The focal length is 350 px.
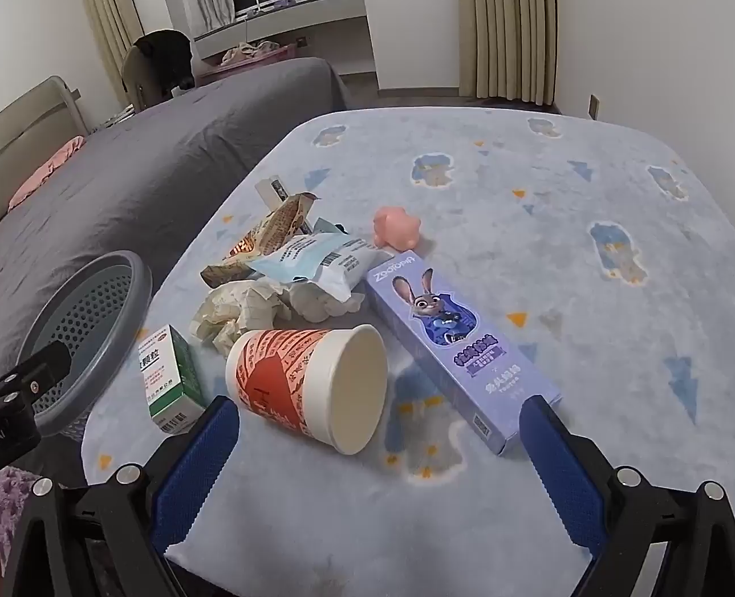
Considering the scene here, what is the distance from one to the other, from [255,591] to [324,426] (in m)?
0.121

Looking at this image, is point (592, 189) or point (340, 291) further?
point (592, 189)

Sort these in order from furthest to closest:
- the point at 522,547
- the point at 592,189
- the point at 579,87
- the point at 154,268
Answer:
the point at 579,87
the point at 154,268
the point at 592,189
the point at 522,547

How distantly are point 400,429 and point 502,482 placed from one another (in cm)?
7.1

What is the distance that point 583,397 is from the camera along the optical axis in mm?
193

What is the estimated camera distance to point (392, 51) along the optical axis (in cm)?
171.3

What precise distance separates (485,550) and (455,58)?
2.182 meters

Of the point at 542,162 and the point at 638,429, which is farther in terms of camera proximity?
the point at 542,162

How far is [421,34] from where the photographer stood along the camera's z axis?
1.580 metres

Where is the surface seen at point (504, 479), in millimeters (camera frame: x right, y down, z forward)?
(79, 104, 172)

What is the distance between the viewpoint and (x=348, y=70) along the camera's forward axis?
233.5 cm

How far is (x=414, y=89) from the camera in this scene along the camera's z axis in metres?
1.872

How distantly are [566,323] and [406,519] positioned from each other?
0.586 ft

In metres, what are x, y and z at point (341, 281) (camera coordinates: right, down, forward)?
(-0.016, -0.011, 0.222)

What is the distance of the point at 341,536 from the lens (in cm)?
16.6

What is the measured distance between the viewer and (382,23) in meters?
1.580

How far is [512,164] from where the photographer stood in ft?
1.281

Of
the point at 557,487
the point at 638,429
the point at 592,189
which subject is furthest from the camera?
the point at 592,189

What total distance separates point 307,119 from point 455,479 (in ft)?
3.729

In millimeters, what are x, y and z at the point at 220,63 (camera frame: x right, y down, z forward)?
(-1174, -1869, 2137)

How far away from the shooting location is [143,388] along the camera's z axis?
10.01 inches

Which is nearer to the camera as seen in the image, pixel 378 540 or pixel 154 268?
pixel 378 540

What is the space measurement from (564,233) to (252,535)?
1.170 feet
